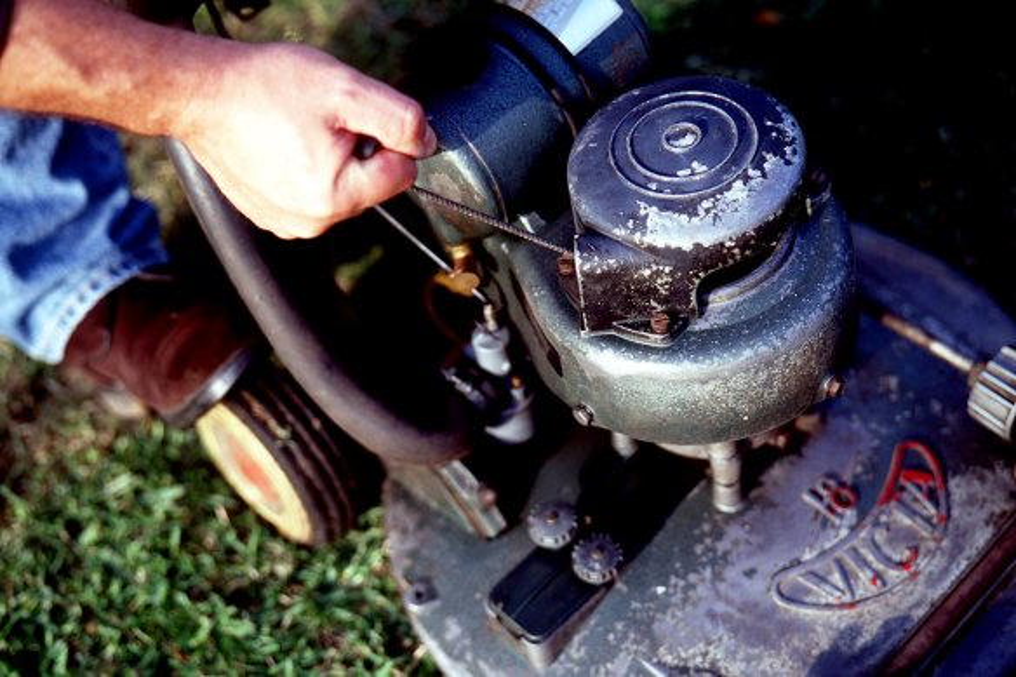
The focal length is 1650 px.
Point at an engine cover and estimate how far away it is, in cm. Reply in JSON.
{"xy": [689, 268], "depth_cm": 96.2}
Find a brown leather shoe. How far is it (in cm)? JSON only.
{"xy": [162, 347], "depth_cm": 129.7}
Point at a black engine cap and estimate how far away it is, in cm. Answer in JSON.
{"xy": [688, 167], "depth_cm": 97.2}
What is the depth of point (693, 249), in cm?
95.3
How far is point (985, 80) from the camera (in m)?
1.602
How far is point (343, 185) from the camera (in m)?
0.947
